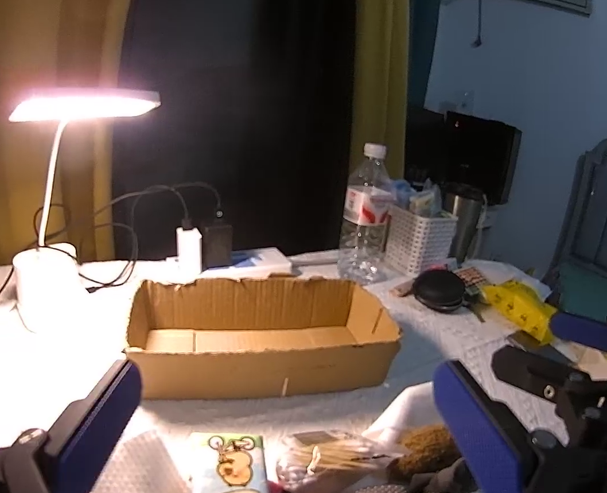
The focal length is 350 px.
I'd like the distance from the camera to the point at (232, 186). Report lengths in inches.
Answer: 38.1 inches
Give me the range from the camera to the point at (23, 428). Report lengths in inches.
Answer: 8.0 inches
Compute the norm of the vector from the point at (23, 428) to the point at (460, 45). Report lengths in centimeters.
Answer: 256.4 centimeters
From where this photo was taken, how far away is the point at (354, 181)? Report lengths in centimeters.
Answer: 52.8 centimeters
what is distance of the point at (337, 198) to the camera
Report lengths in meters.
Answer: 1.221 meters
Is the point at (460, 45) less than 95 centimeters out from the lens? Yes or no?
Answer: No
